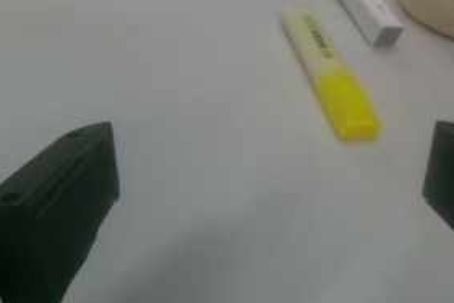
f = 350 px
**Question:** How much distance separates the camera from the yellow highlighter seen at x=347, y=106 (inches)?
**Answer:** 7.4 in

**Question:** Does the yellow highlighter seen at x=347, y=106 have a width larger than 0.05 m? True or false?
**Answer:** false

